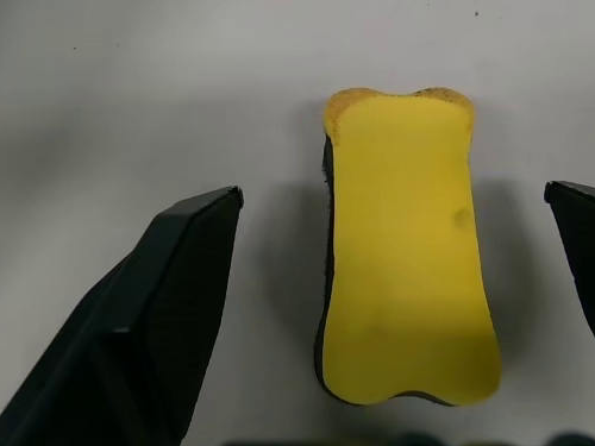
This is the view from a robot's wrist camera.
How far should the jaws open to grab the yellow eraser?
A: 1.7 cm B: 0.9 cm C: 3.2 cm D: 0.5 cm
C: 3.2 cm
